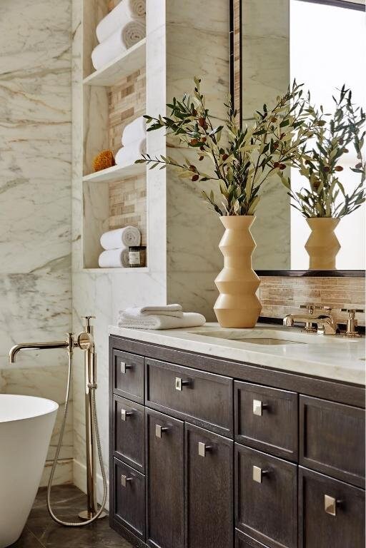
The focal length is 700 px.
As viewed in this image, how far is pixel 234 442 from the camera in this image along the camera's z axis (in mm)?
1966

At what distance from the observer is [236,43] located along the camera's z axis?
2986mm

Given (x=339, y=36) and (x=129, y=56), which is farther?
(x=129, y=56)

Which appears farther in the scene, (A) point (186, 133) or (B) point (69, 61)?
(B) point (69, 61)

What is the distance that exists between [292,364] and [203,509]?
0.67 m

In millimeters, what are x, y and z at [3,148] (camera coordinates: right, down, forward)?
(-963, -679, 3758)

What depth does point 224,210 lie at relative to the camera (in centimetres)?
275

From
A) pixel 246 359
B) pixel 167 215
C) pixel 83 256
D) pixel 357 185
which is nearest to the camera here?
pixel 246 359

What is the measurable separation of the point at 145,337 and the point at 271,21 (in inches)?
53.0

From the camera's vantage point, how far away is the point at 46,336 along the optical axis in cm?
384

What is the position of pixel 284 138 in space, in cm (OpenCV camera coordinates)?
(36, -48, 244)

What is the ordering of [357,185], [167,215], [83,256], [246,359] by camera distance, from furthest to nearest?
[83,256] > [167,215] > [357,185] > [246,359]

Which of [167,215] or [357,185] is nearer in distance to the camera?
[357,185]

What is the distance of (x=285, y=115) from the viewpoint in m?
2.61

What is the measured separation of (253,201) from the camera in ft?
8.28

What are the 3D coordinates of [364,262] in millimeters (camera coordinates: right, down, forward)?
(592, -39, 2283)

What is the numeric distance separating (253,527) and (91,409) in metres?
1.46

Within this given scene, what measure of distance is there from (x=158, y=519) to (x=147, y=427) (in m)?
0.31

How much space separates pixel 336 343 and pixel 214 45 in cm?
152

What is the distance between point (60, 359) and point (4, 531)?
1117mm

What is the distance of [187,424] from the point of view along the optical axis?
2213 mm

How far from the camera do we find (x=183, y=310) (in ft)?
9.66

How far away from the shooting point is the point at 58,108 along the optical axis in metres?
3.90
